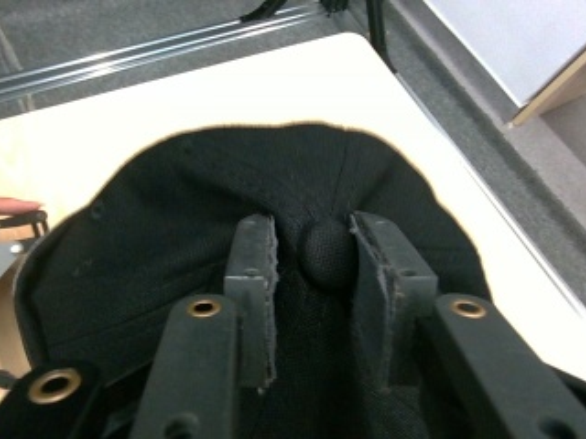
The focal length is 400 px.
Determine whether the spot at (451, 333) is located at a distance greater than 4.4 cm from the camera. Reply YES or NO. YES
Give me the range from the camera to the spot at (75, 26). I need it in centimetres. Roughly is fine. roughly 125 cm
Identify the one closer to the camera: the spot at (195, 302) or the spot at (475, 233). the spot at (195, 302)
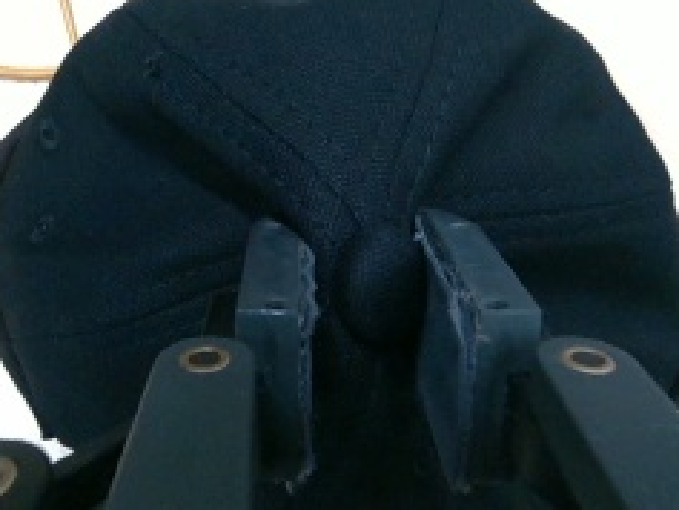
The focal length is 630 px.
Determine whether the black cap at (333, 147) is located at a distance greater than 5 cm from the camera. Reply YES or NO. YES
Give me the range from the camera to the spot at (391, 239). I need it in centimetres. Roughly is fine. roughly 10 cm
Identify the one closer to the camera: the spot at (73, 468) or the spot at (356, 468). the spot at (73, 468)
